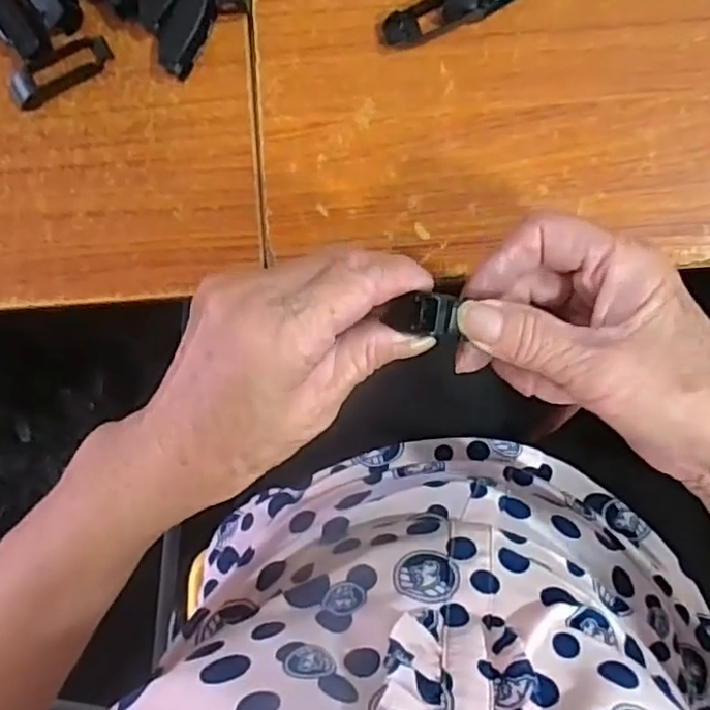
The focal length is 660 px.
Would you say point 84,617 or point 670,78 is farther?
point 670,78

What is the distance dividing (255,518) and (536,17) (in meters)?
0.330

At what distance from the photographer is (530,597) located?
301mm

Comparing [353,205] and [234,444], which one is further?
[353,205]

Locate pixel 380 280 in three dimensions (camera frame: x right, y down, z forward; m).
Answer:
(0.009, -0.027, 0.239)

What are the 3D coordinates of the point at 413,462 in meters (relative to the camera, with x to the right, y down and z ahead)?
(0.038, 0.069, 0.425)

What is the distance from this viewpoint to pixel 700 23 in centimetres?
32.7

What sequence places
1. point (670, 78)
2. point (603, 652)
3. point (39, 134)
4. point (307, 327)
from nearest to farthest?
point (307, 327) → point (603, 652) → point (670, 78) → point (39, 134)

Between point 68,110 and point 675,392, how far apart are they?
1.087ft

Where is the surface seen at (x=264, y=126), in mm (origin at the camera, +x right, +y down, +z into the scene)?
(-47, -119, 350)

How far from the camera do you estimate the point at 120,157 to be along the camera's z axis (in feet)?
1.187

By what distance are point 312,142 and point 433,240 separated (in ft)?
0.266

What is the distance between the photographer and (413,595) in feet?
0.974

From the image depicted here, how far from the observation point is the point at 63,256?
0.368 meters

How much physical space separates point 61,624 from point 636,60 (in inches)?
14.70

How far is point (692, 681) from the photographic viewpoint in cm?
38.9

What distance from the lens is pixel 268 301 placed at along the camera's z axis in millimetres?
234

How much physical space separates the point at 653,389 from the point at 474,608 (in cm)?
13.2

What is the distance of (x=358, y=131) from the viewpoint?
0.346 m

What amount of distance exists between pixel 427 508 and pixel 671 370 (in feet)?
0.604

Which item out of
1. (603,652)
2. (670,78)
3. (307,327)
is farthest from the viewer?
(670,78)

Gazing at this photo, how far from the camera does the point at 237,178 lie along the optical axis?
0.353m

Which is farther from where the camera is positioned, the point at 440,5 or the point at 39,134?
the point at 39,134
